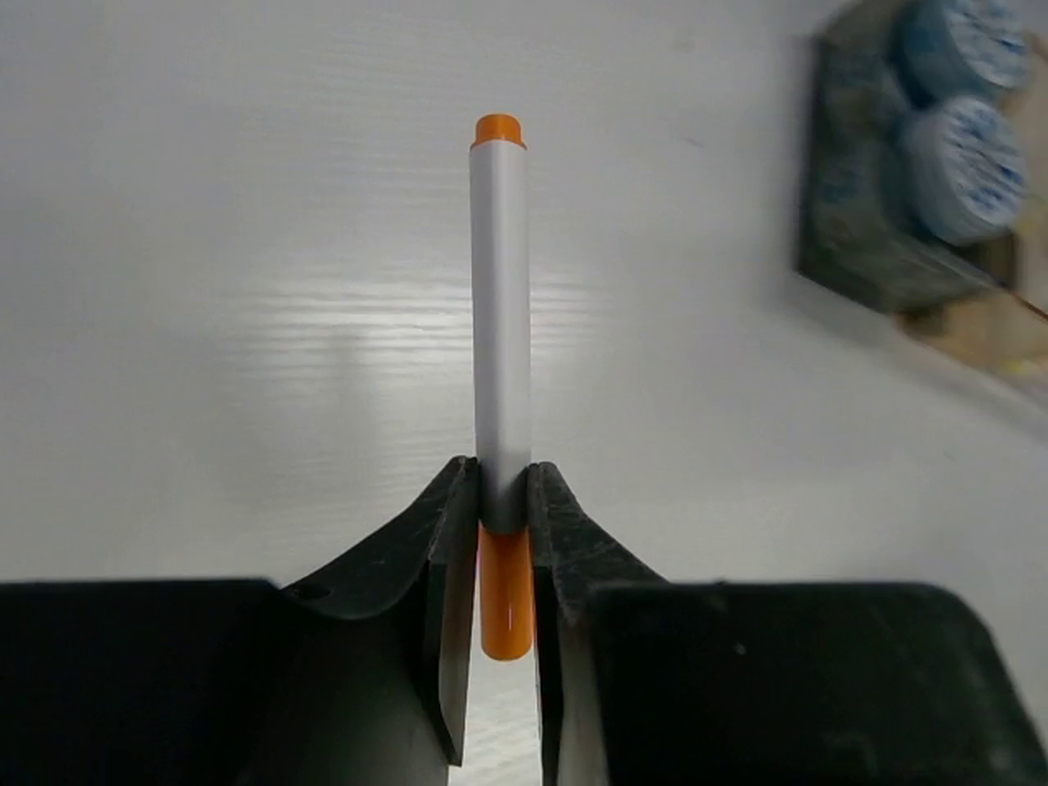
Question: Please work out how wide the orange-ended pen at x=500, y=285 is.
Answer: 12 mm

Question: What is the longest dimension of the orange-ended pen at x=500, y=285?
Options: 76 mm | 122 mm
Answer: 122 mm

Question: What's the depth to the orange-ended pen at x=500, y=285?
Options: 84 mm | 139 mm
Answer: 139 mm

